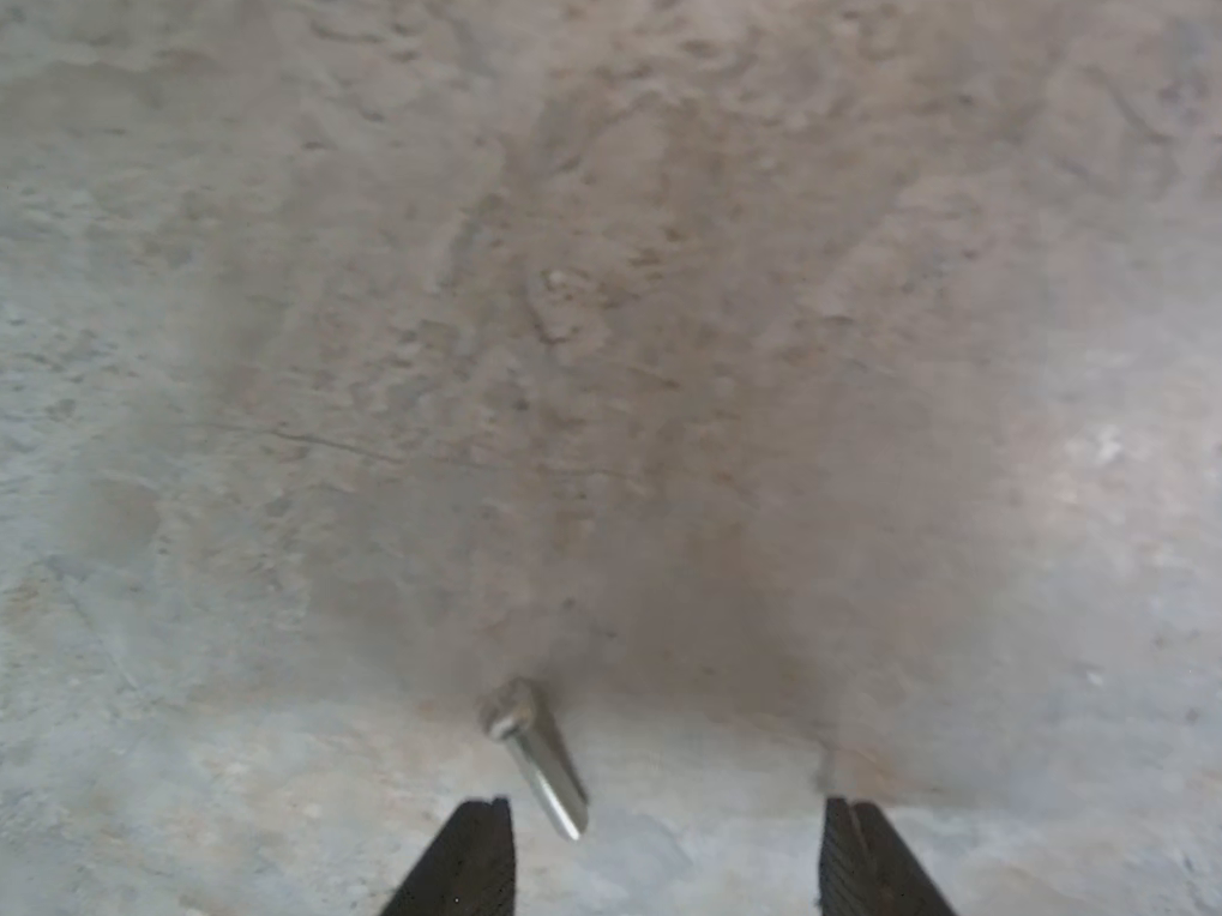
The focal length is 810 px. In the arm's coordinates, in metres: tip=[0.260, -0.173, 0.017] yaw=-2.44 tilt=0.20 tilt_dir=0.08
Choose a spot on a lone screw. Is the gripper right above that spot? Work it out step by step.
Lone screw: pixel (543, 759)
Where the gripper would land: (687, 765)
Offset right in the image ≈ -0.019 m
Offset up in the image ≈ -0.002 m
Image right, in the arm's axes = (cos(yaw), sin(yaw)) = (cos(-2.44), sin(-2.44)) = (-0.764, -0.645)
Image up, in the arm's axes = (-sin(yaw), cos(yaw)) = (0.645, -0.764)
Move = offset right × image right + offset up × image up = -0.019 × (-0.764, -0.645) + (-0.002) × (0.645, -0.764) = (0.013, 0.014) m
Goal = tip + move = (0.260, -0.173) + (0.013, 0.014) = (0.273, -0.159) m
Distance to move = √(0.013² + 0.014²) = 0.019 m
Lined up (within 0.02 m)? 0.019 < 0.02, so yes
